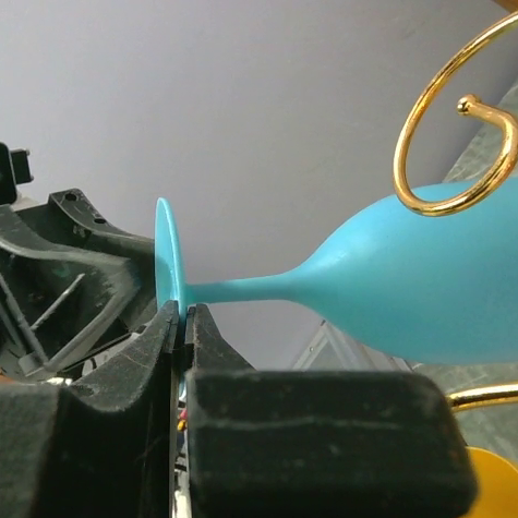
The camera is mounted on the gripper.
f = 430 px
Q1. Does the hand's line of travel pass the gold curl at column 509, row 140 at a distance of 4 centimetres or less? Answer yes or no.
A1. No.

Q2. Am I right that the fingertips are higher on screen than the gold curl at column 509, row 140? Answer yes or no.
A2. No.

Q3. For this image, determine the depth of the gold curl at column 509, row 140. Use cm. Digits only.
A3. 9.7

